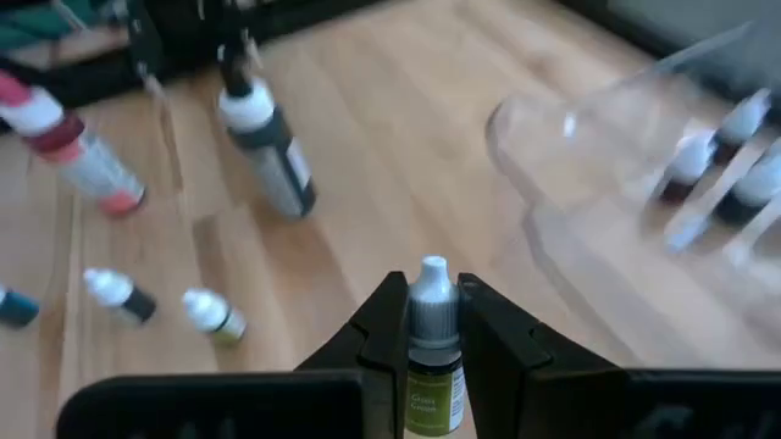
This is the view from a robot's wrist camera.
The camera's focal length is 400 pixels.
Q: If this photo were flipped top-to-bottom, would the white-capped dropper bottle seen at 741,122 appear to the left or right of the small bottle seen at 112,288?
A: right
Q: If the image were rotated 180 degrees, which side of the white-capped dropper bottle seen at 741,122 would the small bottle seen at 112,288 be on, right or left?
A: right
